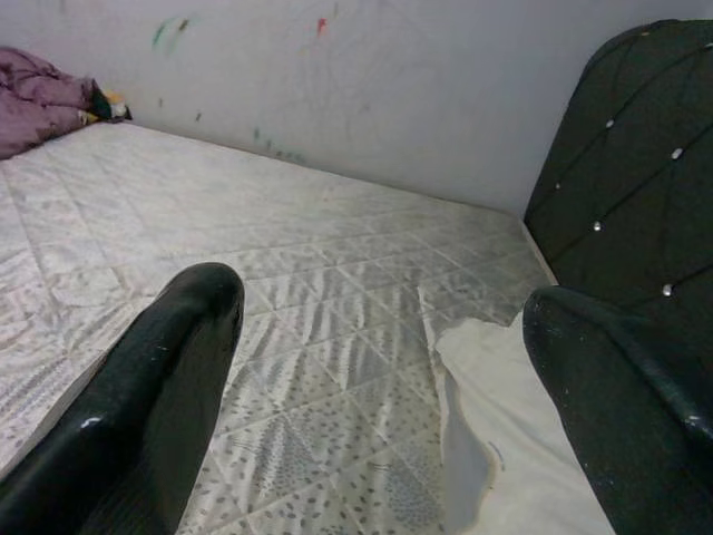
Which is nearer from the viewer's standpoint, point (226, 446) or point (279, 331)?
point (226, 446)

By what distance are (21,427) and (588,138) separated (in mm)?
1124

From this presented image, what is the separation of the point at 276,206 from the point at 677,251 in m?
0.780

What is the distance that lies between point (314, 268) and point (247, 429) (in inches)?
15.16

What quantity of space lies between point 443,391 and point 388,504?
156 mm

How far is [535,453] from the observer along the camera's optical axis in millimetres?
405

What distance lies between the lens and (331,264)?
885 mm

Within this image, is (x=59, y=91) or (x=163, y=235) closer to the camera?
(x=163, y=235)

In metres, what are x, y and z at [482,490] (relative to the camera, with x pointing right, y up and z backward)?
(0.108, -0.198, -0.398)

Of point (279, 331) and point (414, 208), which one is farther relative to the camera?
point (414, 208)

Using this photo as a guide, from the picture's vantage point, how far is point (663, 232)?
0.707 m

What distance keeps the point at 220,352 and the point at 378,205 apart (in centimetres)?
112.0

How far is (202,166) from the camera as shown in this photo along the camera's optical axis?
1.173m

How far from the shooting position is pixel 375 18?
1158mm

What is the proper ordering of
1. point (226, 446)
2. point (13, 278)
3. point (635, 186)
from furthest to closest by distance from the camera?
point (635, 186) → point (13, 278) → point (226, 446)

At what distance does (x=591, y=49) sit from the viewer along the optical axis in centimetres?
111.5

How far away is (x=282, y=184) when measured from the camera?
1.180 metres

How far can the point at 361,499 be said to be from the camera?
0.482 metres

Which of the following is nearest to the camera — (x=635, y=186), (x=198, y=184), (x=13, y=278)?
(x=13, y=278)

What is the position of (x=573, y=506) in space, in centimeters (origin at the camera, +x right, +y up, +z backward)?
(16.7, -18.8, -35.3)

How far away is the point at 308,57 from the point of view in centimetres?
122.3

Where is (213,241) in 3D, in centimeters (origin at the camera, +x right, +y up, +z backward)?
(-28.1, 4.8, -86.7)

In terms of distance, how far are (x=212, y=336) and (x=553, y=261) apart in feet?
3.551
